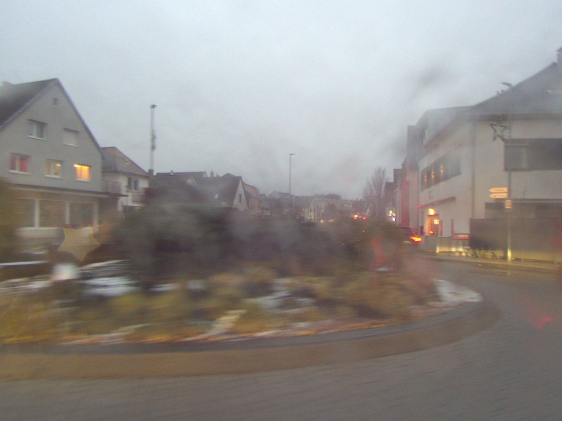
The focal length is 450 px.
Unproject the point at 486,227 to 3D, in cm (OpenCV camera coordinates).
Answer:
(1065, 85, 2329)

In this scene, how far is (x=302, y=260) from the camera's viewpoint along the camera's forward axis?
24.8 ft

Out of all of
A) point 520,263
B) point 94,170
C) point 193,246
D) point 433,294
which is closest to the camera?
point 193,246

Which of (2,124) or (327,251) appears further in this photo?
(2,124)

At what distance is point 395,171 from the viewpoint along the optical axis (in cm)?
4456

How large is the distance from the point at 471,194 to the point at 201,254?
2297cm

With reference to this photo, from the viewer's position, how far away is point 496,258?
19.9 metres

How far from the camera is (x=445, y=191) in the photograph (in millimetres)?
29489

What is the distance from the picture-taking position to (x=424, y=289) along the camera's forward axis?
6.92 meters

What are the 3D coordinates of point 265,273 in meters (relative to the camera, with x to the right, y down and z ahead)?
(-0.23, 0.90, 6.64)

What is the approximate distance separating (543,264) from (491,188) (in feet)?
18.1

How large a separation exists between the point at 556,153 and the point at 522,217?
5.85 meters

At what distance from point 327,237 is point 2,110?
107 feet

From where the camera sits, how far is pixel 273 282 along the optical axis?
6.83 m

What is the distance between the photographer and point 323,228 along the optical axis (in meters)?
10.2

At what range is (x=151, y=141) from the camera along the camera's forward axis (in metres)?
27.4

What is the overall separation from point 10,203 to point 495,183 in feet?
69.2

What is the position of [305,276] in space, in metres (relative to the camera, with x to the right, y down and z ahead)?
(0.36, 0.95, 6.72)

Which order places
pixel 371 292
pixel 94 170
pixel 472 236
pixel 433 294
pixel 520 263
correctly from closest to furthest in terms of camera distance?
1. pixel 371 292
2. pixel 433 294
3. pixel 520 263
4. pixel 472 236
5. pixel 94 170

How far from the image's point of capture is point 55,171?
121 ft

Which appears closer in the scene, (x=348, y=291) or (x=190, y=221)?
(x=190, y=221)

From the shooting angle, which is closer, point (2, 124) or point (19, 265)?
point (19, 265)

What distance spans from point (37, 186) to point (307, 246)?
32.7 meters
